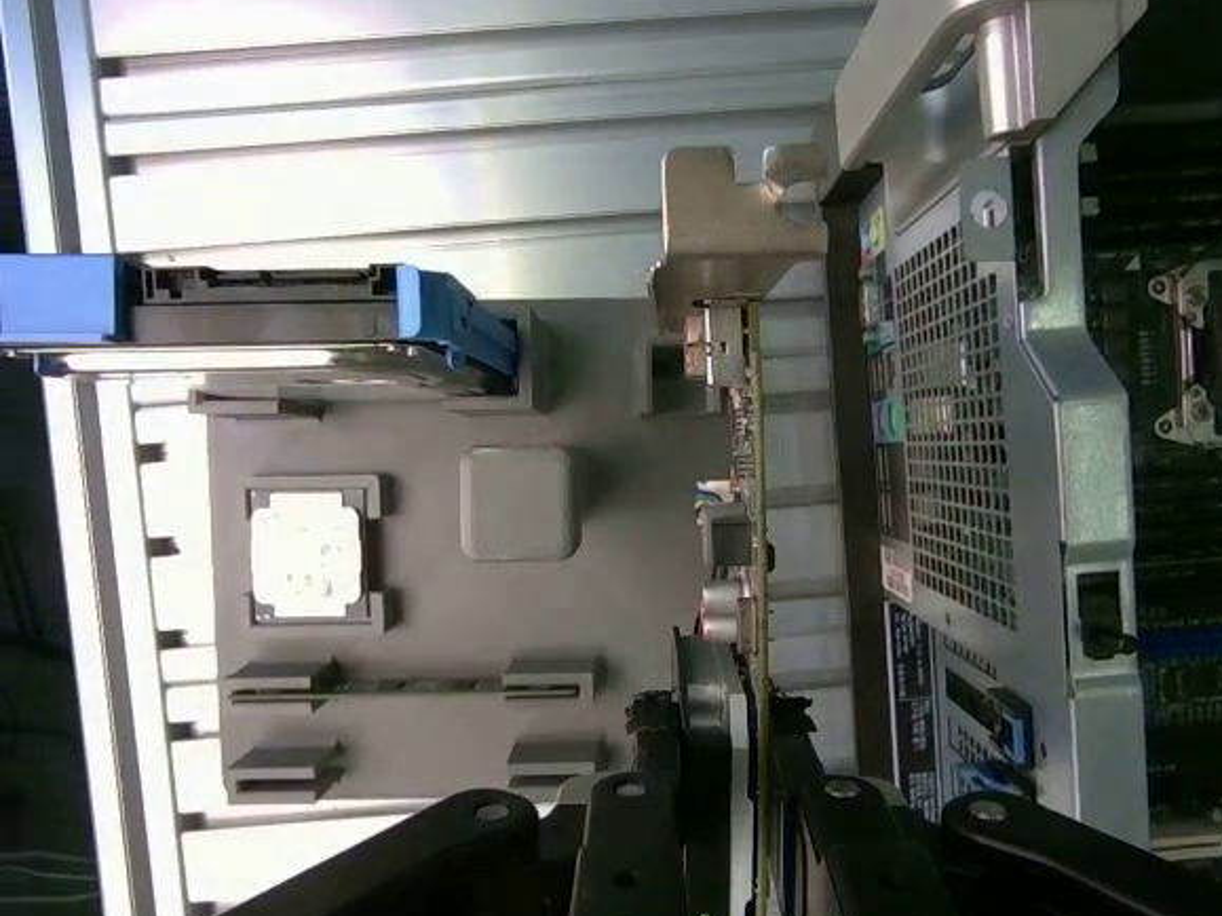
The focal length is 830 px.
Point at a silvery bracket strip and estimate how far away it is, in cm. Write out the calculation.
Position in the image: (716, 229)
Edges: (664, 239), (825, 236)
Size in pixels = √((825 - 664)² + (239 - 236)²) = 161 px
Physical size ≈ 2.4 cm
Distance = focal length · physical size / size in pixels = 830 · 2.4 / 161 = 12.4 cm
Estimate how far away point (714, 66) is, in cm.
34.3
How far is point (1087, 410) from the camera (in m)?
0.183
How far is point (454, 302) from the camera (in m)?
0.202
